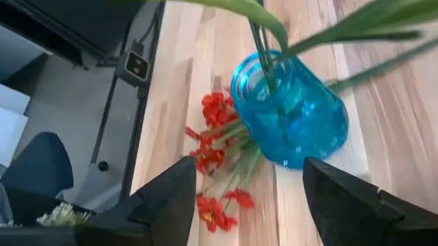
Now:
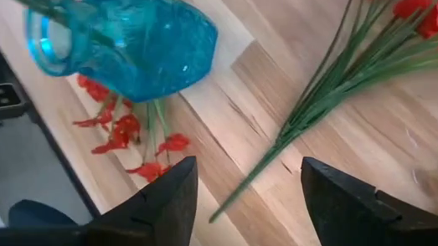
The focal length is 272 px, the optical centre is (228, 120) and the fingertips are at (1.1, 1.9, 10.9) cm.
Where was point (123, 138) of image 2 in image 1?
[201, 162]
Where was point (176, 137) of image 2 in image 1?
[245, 195]
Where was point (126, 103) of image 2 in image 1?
[226, 141]
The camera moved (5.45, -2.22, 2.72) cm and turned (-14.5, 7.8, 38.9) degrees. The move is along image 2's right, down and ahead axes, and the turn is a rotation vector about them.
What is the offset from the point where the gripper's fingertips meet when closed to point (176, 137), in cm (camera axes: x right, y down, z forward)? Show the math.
Match in image 1: (245, 195)
Lens distortion: small
With the camera's turn undone = (245, 195) rotated by (14.5, -7.8, -38.9) degrees = (230, 115)
Shift in x = 230 - 176 = 54 px
Pixels from centre = 230 - 228 = 2 px
Depth = (focal length × move right - pixels from centre × move ahead) / shift = (272 × 5.45 - 2 × 2.72) / 54 = (1482.4 - 5.44) / 54 = 1476.96 / 54 = 27.4 cm
Right of the camera = (x - centre x) × depth / focal length = (176 - 228) × 27.4 / 272 = -5.2 cm
Down from the camera = (y - centre y) × depth / focal length = (137 - 120) × 27.4 / 272 = 1.7 cm
From the fingertips = (right, down, depth) - fingertips = (-5.2, 1.7, 27.4) - (1.1, 1.9, 10.9) = (-6.3, -0.2, 16.5) cm
If I closed now, would that point be between the fingertips? no
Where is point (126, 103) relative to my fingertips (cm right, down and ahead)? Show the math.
Match in image 1: (226, 141)
Lens distortion: small
With the camera's turn undone = (226, 141) rotated by (14.5, -7.8, -38.9) degrees = (182, 86)
Shift in x = 182 - 126 = 56 px
Pixels from centre = 182 - 228 = -46 px
Depth = (focal length × move right - pixels from centre × move ahead) / shift = (272 × 5.45 - (-46) × 2.72) / 56 = (1482.4 - (-125.12)) / 56 = 1607.52 / 56 = 28.7 cm
Right of the camera = (x - centre x) × depth / focal length = (126 - 228) × 28.7 / 272 = -10.8 cm
Down from the camera = (y - centre y) × depth / focal length = (103 - 120) × 28.7 / 272 = -1.8 cm
From the fingertips = (right, down, depth) - fingertips = (-10.8, -1.8, 28.7) - (1.1, 1.9, 10.9) = (-11.9, -3.7, 17.8) cm
If I closed now, would that point be between the fingertips? no
